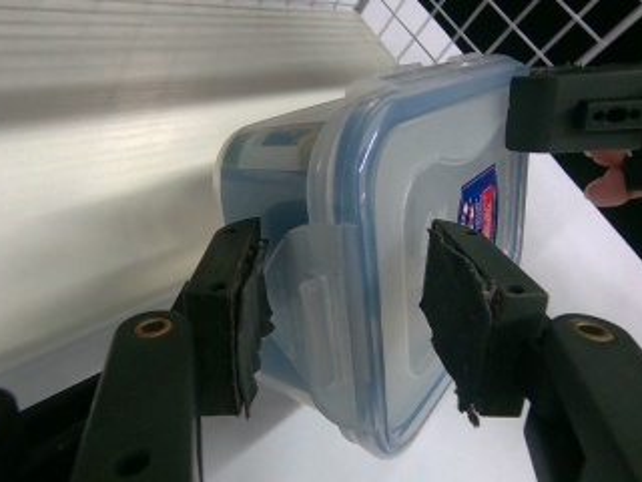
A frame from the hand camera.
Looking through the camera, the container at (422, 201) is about 11 cm away.
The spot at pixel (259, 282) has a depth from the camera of 9 cm.
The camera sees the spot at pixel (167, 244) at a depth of 16 cm.
